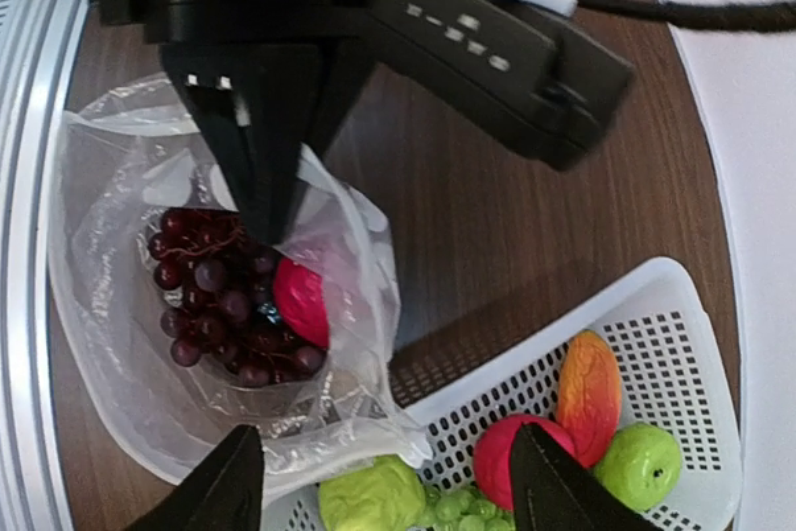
If this photo were printed on clear film and viewed from the front, would the red fruit at pixel (493, 452) be on the right or left of the large green fruit at pixel (639, 470)?
left
Picture this frame reflected across its vertical center line. On which side of the red fruit at pixel (493, 452), left or right, does the large green fruit at pixel (639, 470) land?
left
